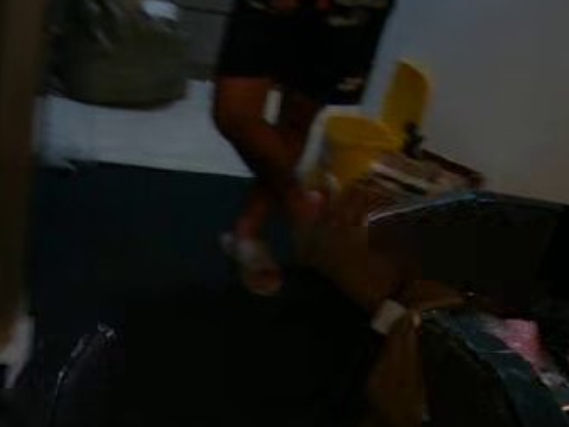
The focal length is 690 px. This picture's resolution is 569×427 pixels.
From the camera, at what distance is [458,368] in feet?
0.316

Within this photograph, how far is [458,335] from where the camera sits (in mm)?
100

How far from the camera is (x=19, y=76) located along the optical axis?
41.10 inches

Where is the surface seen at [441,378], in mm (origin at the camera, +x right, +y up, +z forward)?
(23, -24, 102)

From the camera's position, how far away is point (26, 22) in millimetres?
1012

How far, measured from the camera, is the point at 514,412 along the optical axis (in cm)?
8.3

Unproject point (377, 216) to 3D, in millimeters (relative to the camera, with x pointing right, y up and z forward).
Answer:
(25, -1, 189)

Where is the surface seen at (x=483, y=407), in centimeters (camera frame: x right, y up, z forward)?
(2.5, -2.4, 8.9)

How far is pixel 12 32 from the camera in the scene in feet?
3.324

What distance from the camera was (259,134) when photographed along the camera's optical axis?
1.430m

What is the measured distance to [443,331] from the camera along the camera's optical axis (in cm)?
10.2

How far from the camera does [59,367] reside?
84mm
